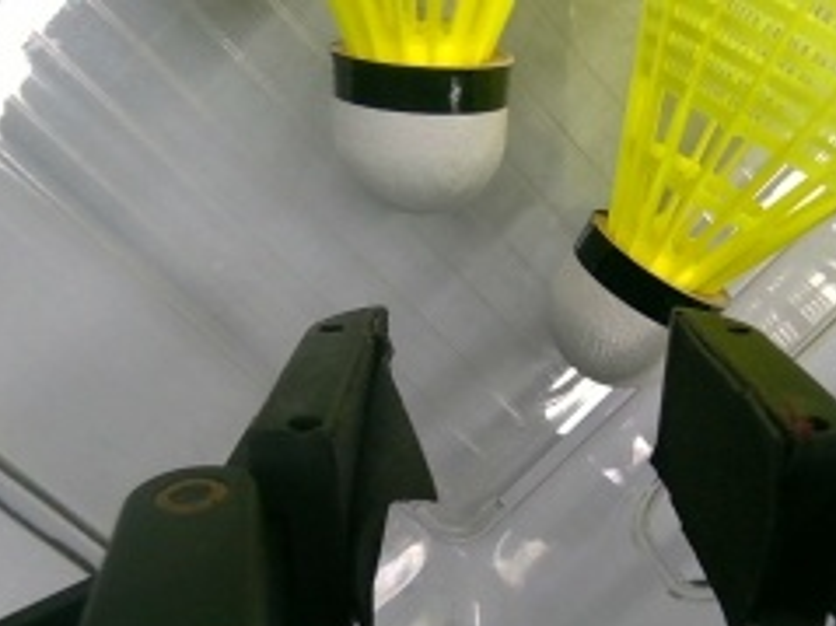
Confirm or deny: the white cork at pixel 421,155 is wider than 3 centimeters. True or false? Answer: False.
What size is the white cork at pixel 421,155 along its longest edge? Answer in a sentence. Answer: The actual length of the white cork at pixel 421,155 is close to 2.3 centimeters.
